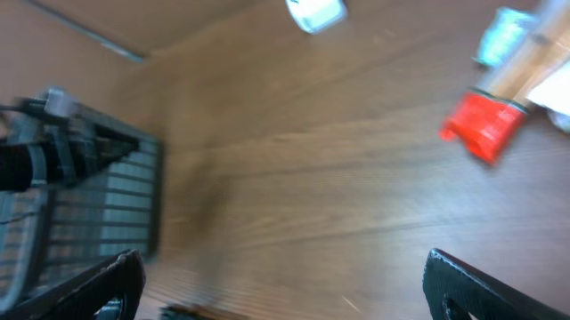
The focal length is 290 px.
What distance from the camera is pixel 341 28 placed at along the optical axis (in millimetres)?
560

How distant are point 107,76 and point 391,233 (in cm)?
111.3

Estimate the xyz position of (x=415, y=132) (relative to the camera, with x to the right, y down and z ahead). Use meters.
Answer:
(0.203, -0.039, 0.439)

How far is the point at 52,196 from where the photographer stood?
52.3cm

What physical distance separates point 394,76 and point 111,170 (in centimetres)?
61.3

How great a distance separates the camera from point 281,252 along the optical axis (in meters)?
0.525

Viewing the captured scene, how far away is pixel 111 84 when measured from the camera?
3.537 ft

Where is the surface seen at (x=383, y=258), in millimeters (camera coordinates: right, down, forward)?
(149, 147, 425)

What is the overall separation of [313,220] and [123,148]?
1.075 ft

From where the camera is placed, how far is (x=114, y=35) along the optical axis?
37.82 inches

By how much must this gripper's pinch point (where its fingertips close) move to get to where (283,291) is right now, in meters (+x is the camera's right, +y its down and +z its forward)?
(0.003, 0.198, 0.411)

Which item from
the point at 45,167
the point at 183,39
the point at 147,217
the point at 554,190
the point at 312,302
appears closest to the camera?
the point at 554,190

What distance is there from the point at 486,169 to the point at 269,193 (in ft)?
1.170

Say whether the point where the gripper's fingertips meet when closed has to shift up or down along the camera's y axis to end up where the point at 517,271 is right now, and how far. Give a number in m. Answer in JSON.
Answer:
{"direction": "down", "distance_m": 0.099}

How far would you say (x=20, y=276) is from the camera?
48.1 cm

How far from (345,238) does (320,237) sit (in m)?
0.045

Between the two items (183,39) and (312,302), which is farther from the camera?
(183,39)

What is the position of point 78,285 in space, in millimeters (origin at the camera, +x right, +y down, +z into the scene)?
(-48, 30, 67)

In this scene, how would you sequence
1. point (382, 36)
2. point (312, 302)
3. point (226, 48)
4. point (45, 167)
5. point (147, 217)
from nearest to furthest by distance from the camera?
point (45, 167), point (312, 302), point (382, 36), point (147, 217), point (226, 48)

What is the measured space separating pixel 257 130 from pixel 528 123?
45.0 centimetres

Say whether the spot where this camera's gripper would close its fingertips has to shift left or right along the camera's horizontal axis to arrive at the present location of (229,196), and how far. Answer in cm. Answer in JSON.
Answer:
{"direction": "left", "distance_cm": 11.5}

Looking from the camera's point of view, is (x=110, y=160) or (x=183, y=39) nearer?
(x=110, y=160)

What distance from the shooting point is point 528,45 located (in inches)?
13.30

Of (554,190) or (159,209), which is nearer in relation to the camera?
(554,190)

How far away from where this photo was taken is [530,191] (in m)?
0.348

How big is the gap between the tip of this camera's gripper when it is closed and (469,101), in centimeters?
38.0

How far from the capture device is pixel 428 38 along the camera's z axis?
0.460m
